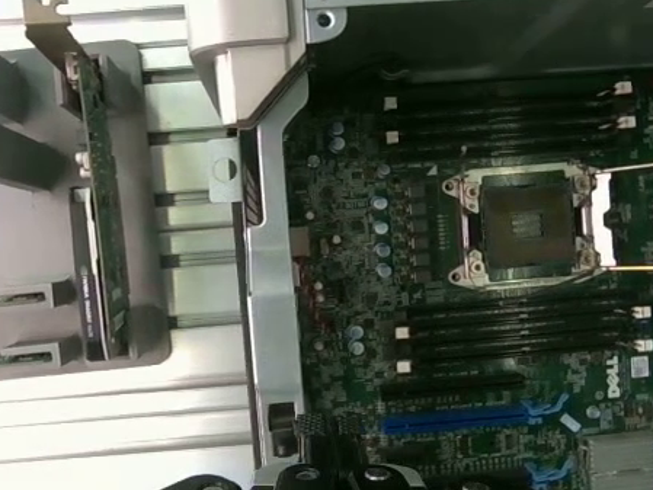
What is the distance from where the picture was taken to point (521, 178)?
0.361m

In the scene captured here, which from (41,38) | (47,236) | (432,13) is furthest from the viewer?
(47,236)

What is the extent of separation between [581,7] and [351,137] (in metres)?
0.149

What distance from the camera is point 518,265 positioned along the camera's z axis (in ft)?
1.183

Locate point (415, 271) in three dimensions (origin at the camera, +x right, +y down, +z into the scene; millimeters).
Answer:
(55, 16, 357)

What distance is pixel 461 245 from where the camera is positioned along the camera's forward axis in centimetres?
35.8

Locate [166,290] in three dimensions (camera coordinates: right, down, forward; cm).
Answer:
(-10.4, 2.9, 36.7)

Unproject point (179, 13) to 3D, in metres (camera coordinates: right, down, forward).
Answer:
(-0.095, -0.150, 0.370)

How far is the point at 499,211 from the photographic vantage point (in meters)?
0.359

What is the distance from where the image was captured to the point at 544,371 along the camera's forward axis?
363 mm

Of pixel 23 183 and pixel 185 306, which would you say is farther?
pixel 185 306

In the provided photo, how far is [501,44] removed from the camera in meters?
0.294

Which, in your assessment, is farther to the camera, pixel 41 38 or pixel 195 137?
pixel 195 137

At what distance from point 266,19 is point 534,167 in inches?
8.69

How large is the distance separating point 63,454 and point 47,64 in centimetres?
25.0

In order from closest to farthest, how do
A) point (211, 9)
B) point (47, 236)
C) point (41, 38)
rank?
point (211, 9), point (41, 38), point (47, 236)

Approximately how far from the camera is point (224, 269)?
369mm

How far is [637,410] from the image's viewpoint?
0.368 meters

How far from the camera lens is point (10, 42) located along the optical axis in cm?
36.1

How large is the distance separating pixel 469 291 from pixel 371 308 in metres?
0.062

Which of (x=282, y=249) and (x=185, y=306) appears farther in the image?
(x=185, y=306)

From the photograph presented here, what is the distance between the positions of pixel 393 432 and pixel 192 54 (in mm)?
252

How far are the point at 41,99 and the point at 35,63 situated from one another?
23 millimetres
